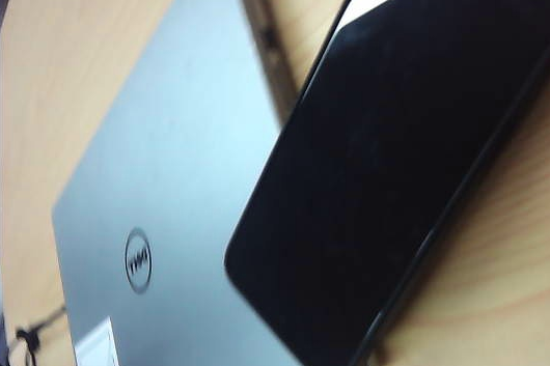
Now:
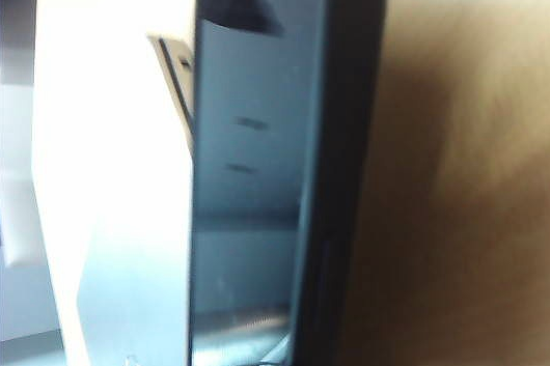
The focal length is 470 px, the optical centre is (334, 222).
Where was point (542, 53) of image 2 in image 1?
out of view
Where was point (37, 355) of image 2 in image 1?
out of view
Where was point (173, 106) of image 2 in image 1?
[241, 1]
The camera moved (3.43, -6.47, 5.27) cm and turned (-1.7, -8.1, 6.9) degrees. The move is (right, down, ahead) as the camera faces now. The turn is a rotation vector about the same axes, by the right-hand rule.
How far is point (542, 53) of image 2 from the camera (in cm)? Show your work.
Same point in image 1: out of view, so can't triangulate
Estimated depth ≈ 8.4 cm
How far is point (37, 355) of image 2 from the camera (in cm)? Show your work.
Same point in image 1: out of view, so can't triangulate
Estimated depth ≈ 233.5 cm
